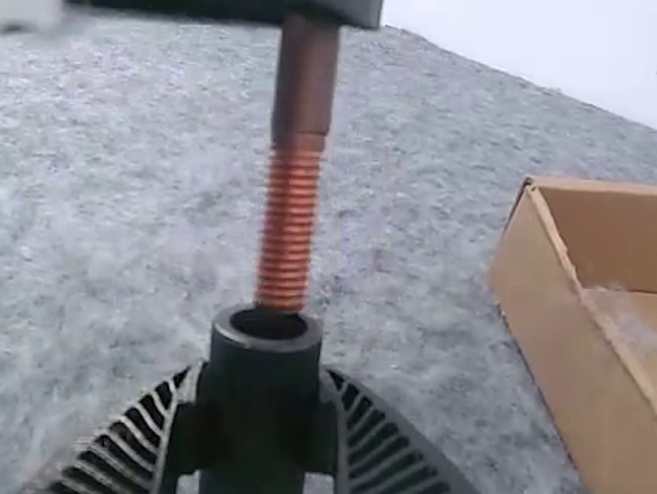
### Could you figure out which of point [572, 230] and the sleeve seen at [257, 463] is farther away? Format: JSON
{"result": "point [572, 230]"}

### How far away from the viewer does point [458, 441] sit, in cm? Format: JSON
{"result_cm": 18.6}

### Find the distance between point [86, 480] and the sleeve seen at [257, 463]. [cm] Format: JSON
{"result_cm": 2.9}

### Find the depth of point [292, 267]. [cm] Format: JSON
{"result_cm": 11.1}

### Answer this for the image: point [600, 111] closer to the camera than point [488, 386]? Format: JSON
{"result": false}

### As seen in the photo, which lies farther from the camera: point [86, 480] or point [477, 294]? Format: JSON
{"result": "point [477, 294]"}

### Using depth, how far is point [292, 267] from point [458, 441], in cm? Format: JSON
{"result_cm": 9.7}

